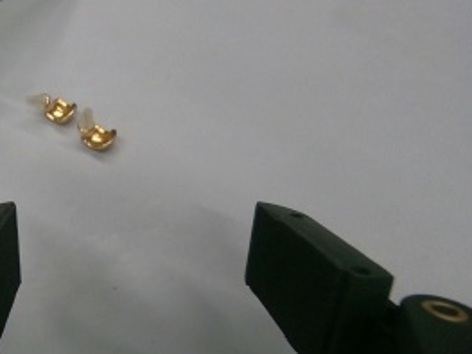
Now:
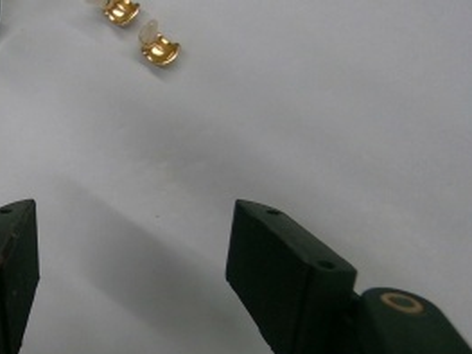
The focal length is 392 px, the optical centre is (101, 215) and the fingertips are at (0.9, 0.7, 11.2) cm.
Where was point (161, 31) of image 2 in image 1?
[97, 122]
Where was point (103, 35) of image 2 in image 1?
[45, 133]
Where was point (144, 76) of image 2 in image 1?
[86, 161]
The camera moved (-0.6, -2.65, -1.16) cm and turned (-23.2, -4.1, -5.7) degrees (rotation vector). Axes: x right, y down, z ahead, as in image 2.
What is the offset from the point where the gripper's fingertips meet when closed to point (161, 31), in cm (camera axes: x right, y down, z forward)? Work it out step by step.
In image 1: (97, 122)
Lens distortion: small
With the camera's turn undone = (97, 122) rotated by (23.2, 4.1, 5.7) degrees = (148, -74)
Disparity in y = -74 - 31 = -105 px
Pixels from centre = -74 - 215 = -289 px
Depth = (focal length × move down - pixels from centre × move ahead) / disparity = (392 × (-2.65) - (-289) × (-1.16)) / (-105) = (-1038.8 - 335.24) / (-105) = -1374.04 / (-105) = 13.1 cm
Right of the camera = (x - centre x) × depth / focal length = (161 - 101) × 13.1 / 392 = 2.0 cm
Down from the camera = (y - centre y) × depth / focal length = (31 - 215) × 13.1 / 392 = -6.1 cm
Offset = (right, down, depth) - fingertips = (2.0, -6.1, 13.1) - (0.9, 0.7, 11.2) = (1.1, -6.8, 1.9) cm
Between the fingers? no
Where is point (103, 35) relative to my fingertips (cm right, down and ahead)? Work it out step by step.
In image 1: (45, 133)
Lens distortion: small
With the camera's turn undone = (45, 133) rotated by (23.2, 4.1, 5.7) degrees = (85, -63)
Disparity in y = -63 - 35 = -98 px
Pixels from centre = -63 - 215 = -278 px
Depth = (focal length × move down - pixels from centre × move ahead) / disparity = (392 × (-2.65) - (-278) × (-1.16)) / (-98) = (-1038.8 - 322.48) / (-98) = -1361.28 / (-98) = 13.9 cm
Right of the camera = (x - centre x) × depth / focal length = (103 - 101) × 13.9 / 392 = 0.1 cm
Down from the camera = (y - centre y) × depth / focal length = (35 - 215) × 13.9 / 392 = -6.4 cm
Offset = (right, down, depth) - fingertips = (0.1, -6.4, 13.9) - (0.9, 0.7, 11.2) = (-0.8, -7.1, 2.7) cm
Between the fingers? no
